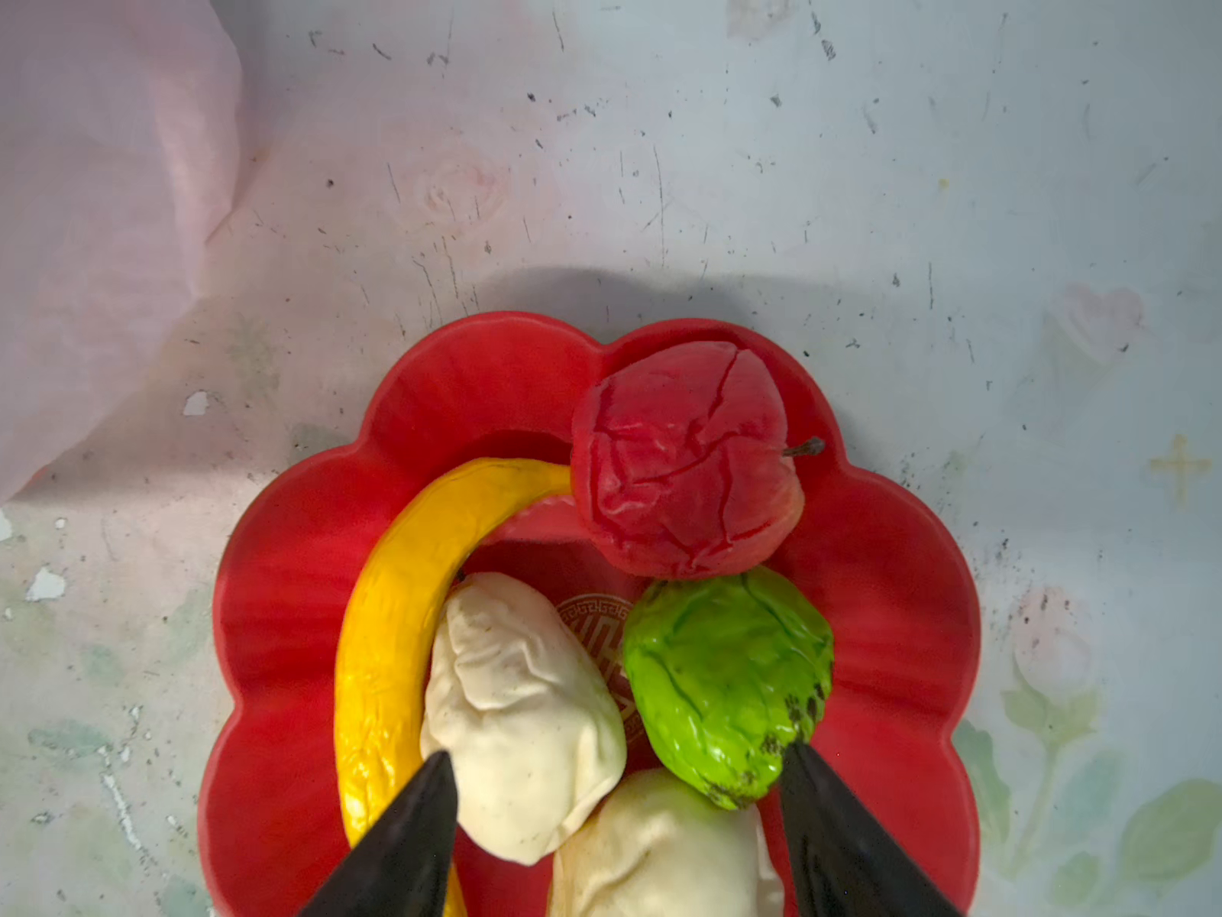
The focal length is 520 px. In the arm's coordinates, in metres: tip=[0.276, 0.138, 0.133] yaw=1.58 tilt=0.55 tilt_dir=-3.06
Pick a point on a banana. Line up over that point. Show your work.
Banana: at (392, 635)
Spot straight below the gripper: (618, 663)
Error right in the image ≈ -0.070 m
Error up in the image ≈ 0.010 m
Image right, in the arm's axes = (cos(yaw), sin(yaw)) = (cos(1.58), sin(1.58)) = (-0.009, 1.000)
Image up, in the arm's axes = (-sin(yaw), cos(yaw)) = (-1.000, -0.009)
Move = error right · image right + error up · image up = -0.070 · (-0.009, 1.000) + 0.010 · (-1.000, -0.009) = (-0.009, -0.070) m
Goal = tip + move = (0.276, 0.138) + (-0.009, -0.070) = (0.267, 0.068) m
Length of the move = √((-0.009)² + (-0.070)²) = 0.071 m
Lined up to begin with (within 0.02 m)? 0.071 ≥ 0.02, so no
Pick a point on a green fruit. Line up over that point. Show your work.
Green fruit: at (729, 682)
Spot straight below the gripper: (618, 663)
Error right in the image ≈ 0.033 m
Error up in the image ≈ 0.000 m
Image right, in the arm's axes = (cos(yaw), sin(yaw)) = (cos(1.58), sin(1.58)) = (-0.009, 1.000)
Image up, in the arm's axes = (-sin(yaw), cos(yaw)) = (-1.000, -0.009)
Move = error right · image right + error up · image up = 0.033 · (-0.009, 1.000) + 0.000 · (-1.000, -0.009) = (0.000, 0.033) m
Goal = tip + move = (0.276, 0.138) + (0.000, 0.033) = (0.276, 0.171) m
Length of the move = √(0.000² + 0.033²) = 0.033 m
Lined up to begin with (within 0.02 m)? 0.033 ≥ 0.02, so no
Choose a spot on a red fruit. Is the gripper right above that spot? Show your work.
Red fruit: at (686, 461)
Spot straight below the gripper: (618, 663)
Error right in the image ≈ 0.020 m
Error up in the image ≈ 0.058 m
Image right, in the arm's axes = (cos(yaw), sin(yaw)) = (cos(1.58), sin(1.58)) = (-0.009, 1.000)
Image up, in the arm's axes = (-sin(yaw), cos(yaw)) = (-1.000, -0.009)
Move = error right · image right + error up · image up = 0.020 · (-0.009, 1.000) + 0.058 · (-1.000, -0.009) = (-0.058, 0.019) m
Goal = tip + move = (0.276, 0.138) + (-0.058, 0.019) = (0.218, 0.157) m
Length of the move = √((-0.058)² + 0.019²) = 0.061 m
Lined up (within 0.02 m)? 0.061 ≥ 0.02, so no
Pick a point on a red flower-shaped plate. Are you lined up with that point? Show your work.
Red flower-shaped plate: at (900, 635)
Spot straight below the gripper: (618, 663)
Error right in the image ≈ 0.099 m
Error up in the image ≈ 0.006 m
Image right, in the arm's axes = (cos(yaw), sin(yaw)) = (cos(1.58), sin(1.58)) = (-0.009, 1.000)
Image up, in the arm's axes = (-sin(yaw), cos(yaw)) = (-1.000, -0.009)
Move = error right · image right + error up · image up = 0.099 · (-0.009, 1.000) + 0.006 · (-1.000, -0.009) = (-0.007, 0.099) m
Goal = tip + move = (0.276, 0.138) + (-0.007, 0.099) = (0.269, 0.237) m
Length of the move = √((-0.007)² + 0.099²) = 0.099 m
Lined up (within 0.02 m)? 0.099 ≥ 0.02, so no
